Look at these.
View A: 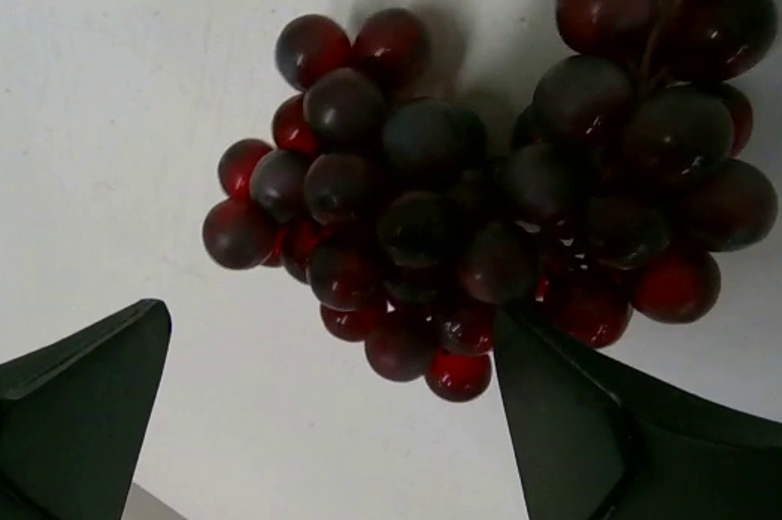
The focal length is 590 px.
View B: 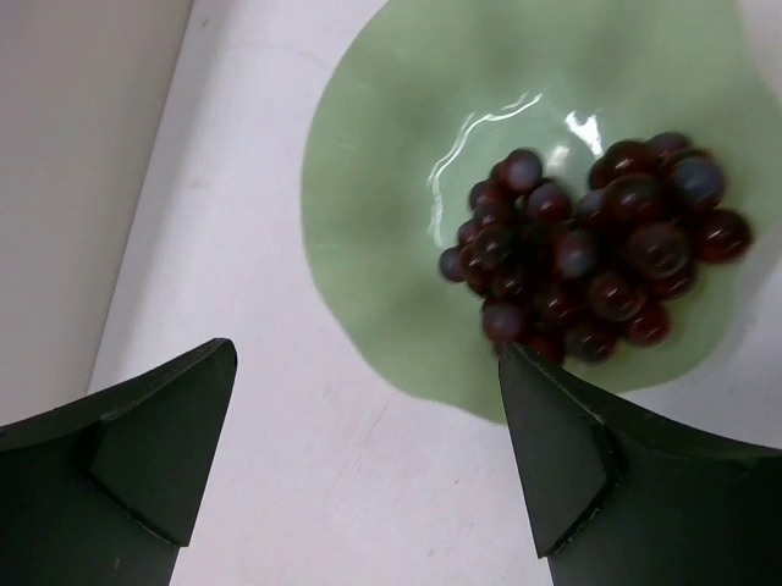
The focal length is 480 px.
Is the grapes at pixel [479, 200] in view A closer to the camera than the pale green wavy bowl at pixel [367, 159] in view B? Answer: Yes
